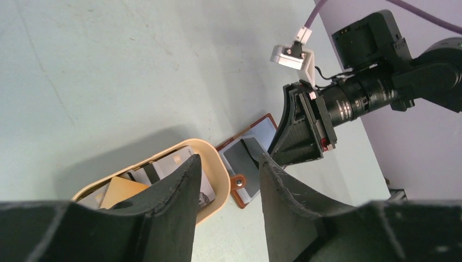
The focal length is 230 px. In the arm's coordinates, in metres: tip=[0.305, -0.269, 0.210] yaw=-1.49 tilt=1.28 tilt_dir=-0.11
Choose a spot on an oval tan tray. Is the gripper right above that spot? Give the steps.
Oval tan tray: pixel (214, 167)
Spot straight below the gripper: (150, 188)
Offset right in the image ≈ 0.080 m
Offset up in the image ≈ 0.032 m
Image right, in the arm's axes = (cos(yaw), sin(yaw)) = (cos(-1.49), sin(-1.49)) = (0.081, -0.997)
Image up, in the arm's axes = (-sin(yaw), cos(yaw)) = (0.997, 0.081)
Move = offset right × image right + offset up × image up = 0.080 × (0.081, -0.997) + 0.032 × (0.997, 0.081) = (0.038, -0.077) m
New position = tip + move = (0.305, -0.269) + (0.038, -0.077) = (0.343, -0.346) m
Length of the move = √(0.038² + (-0.077)²) = 0.086 m
Lined up (within 0.02 m)? 0.086 ≥ 0.02, so no
